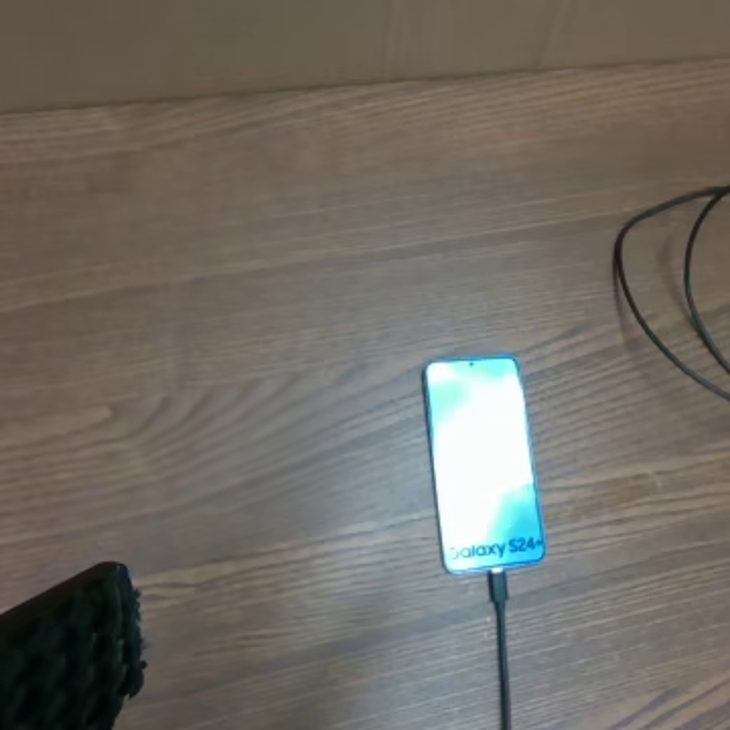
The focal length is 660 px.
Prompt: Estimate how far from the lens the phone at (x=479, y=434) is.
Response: It's roughly 50.0 cm from the lens.

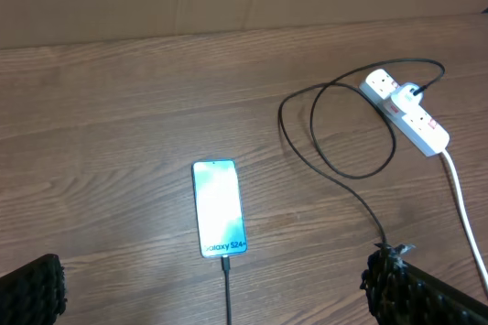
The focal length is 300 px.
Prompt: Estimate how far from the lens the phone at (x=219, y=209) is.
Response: It's roughly 49.3 cm from the lens.

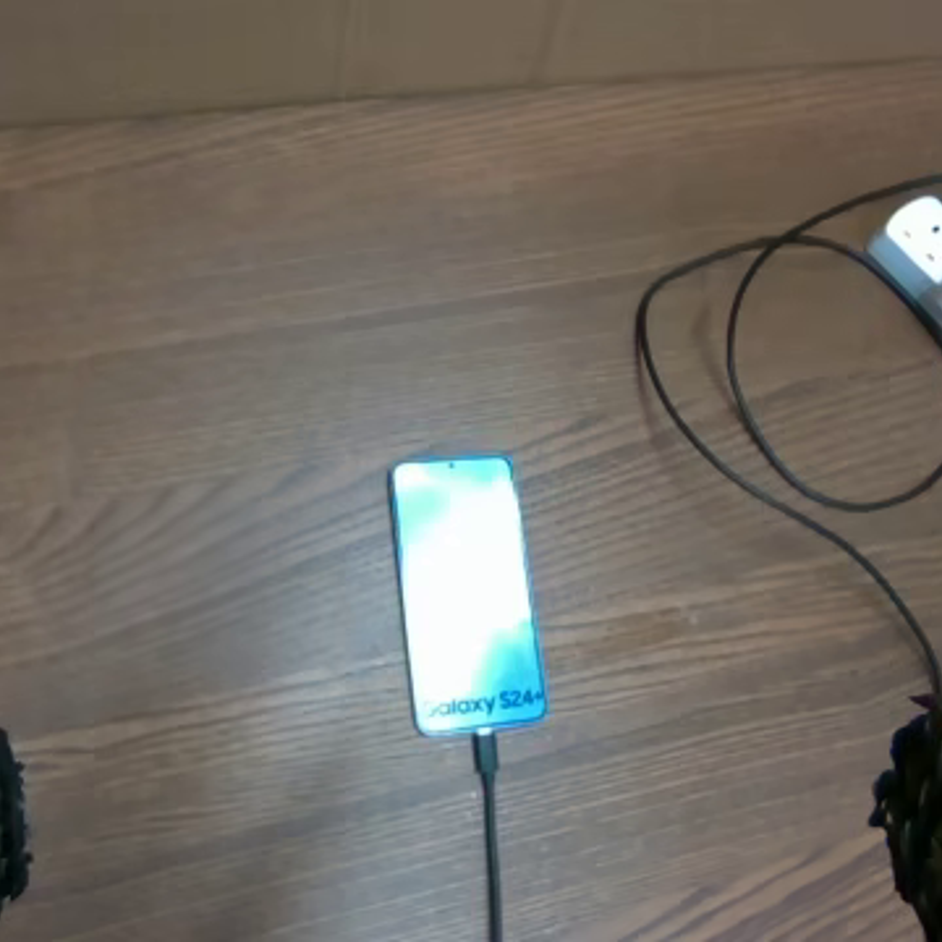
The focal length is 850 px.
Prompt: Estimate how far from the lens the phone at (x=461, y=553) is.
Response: It's roughly 50.0 cm from the lens.

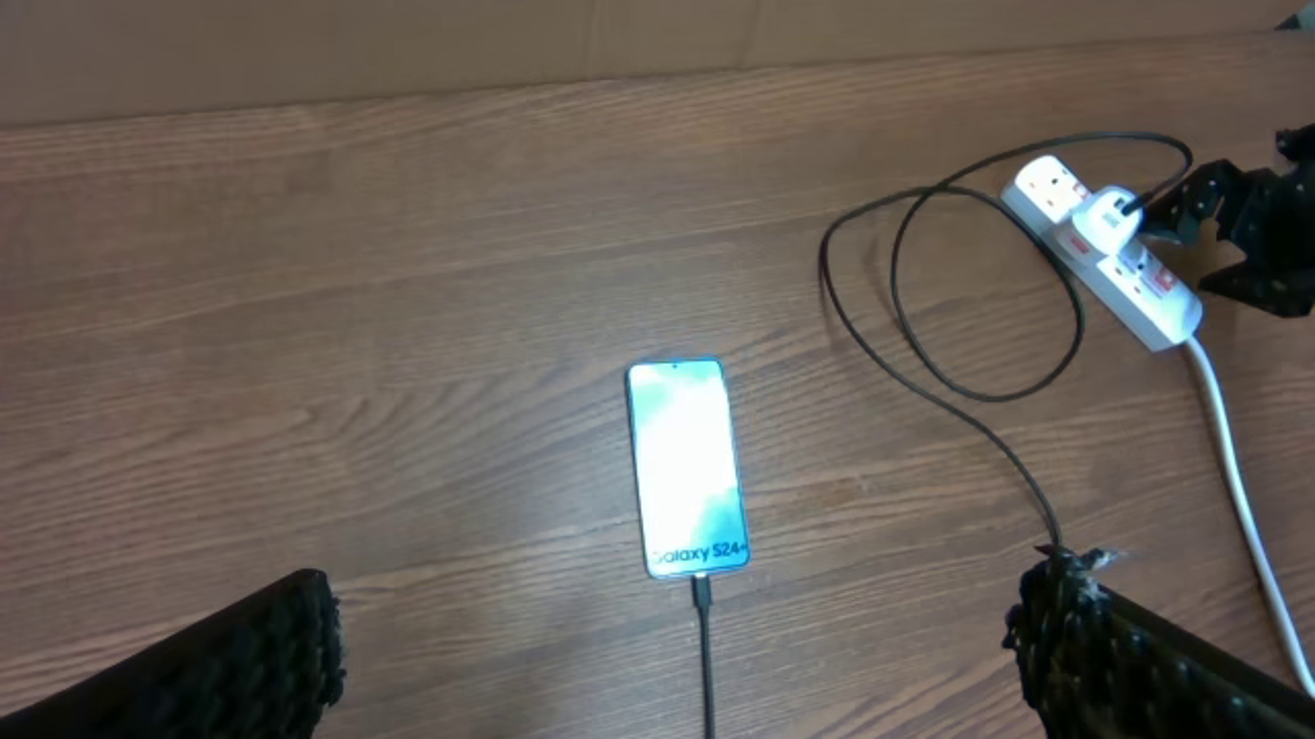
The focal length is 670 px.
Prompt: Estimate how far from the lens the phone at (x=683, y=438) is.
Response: It's roughly 50.0 cm from the lens.

